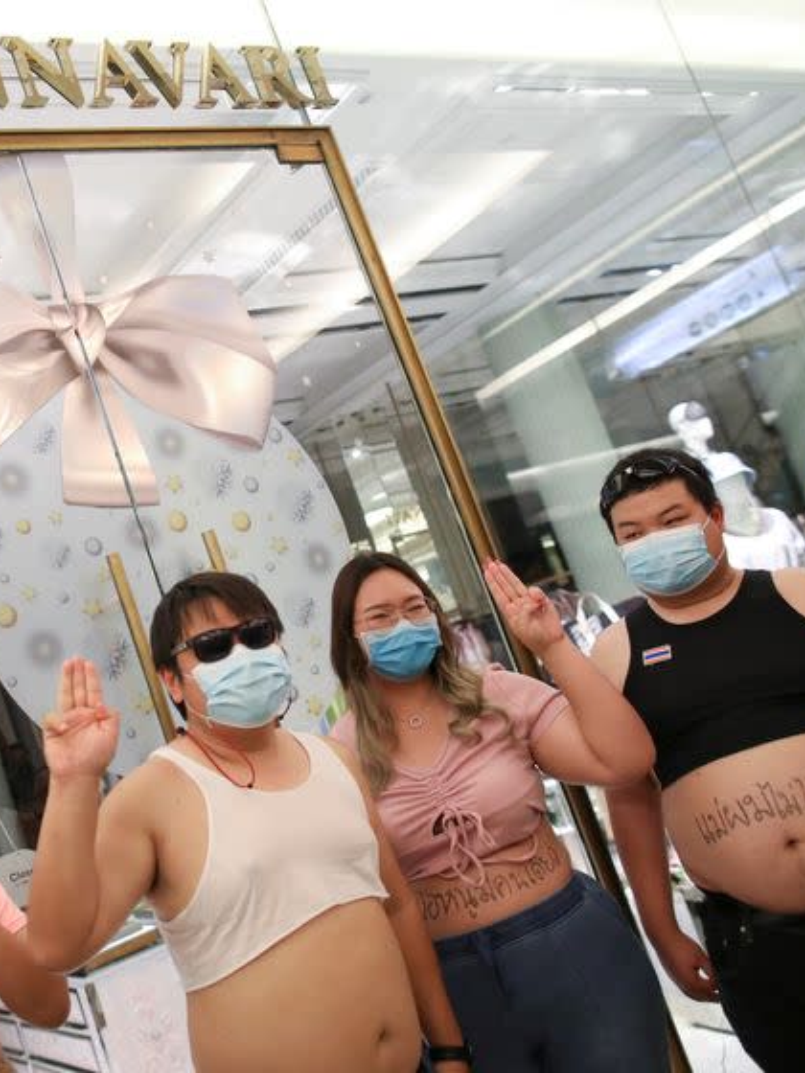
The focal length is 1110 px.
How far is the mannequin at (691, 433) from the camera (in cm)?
444.5
